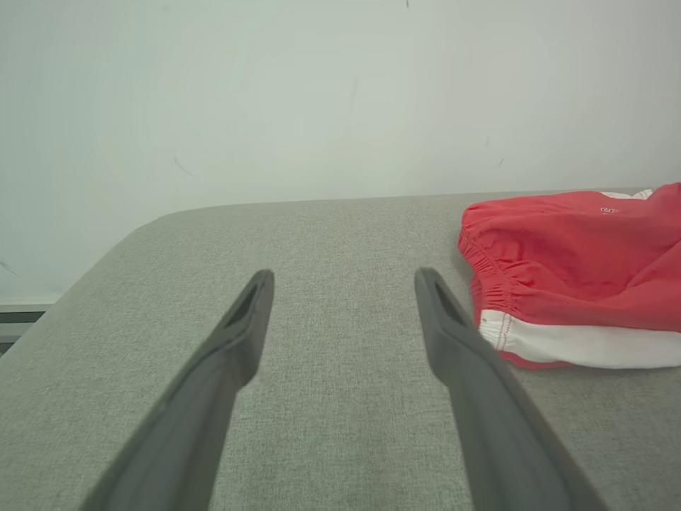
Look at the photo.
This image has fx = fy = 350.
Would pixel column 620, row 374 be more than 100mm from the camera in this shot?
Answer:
Yes
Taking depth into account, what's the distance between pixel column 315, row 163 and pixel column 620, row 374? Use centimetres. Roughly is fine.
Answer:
53cm
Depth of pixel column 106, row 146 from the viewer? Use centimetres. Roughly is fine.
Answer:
60cm
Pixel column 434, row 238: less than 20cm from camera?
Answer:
No
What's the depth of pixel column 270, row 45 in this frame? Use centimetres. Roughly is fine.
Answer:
54cm
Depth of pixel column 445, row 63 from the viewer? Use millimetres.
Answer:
555mm
